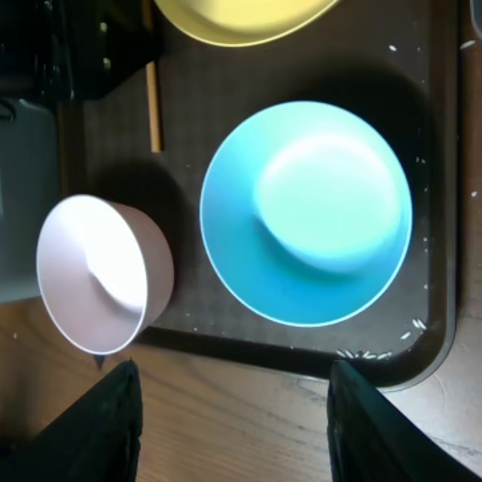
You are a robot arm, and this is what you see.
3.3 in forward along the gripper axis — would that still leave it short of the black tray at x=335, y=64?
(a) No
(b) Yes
b
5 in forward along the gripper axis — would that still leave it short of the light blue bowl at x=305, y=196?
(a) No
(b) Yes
b
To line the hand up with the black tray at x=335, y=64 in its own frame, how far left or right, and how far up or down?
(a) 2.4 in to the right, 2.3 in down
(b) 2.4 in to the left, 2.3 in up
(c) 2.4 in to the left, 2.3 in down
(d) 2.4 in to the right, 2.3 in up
d
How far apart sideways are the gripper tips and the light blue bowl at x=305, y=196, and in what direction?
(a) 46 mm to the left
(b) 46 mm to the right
b
